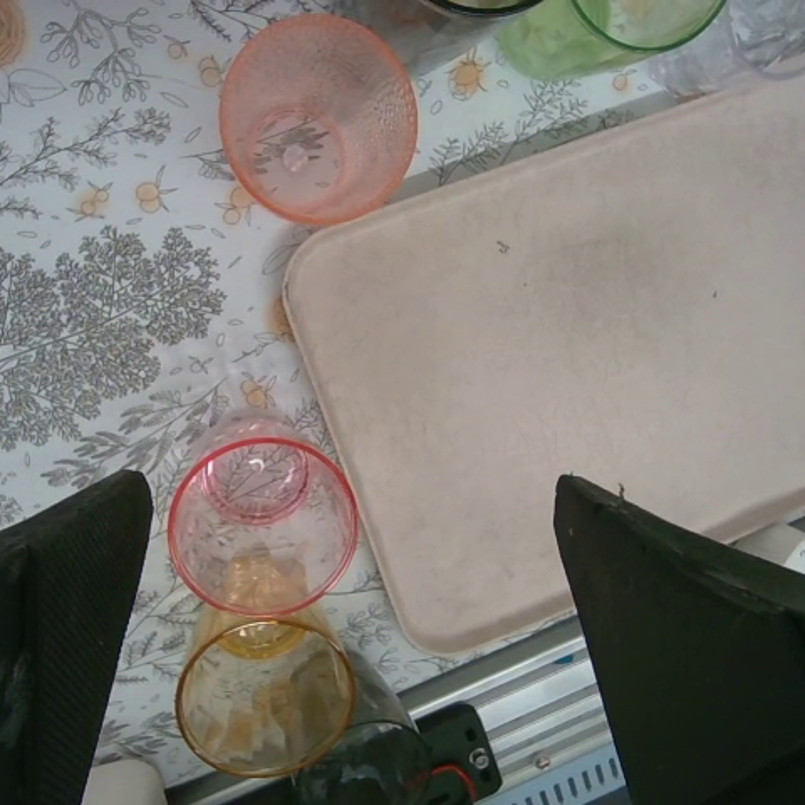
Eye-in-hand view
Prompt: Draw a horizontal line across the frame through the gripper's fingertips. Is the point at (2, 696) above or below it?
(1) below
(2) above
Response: (1)

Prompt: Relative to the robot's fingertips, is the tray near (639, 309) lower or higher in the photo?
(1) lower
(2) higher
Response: (2)

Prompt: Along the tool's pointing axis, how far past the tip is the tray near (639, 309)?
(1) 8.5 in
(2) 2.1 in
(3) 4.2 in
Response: (1)

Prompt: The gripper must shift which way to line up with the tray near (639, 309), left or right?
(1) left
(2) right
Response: (2)

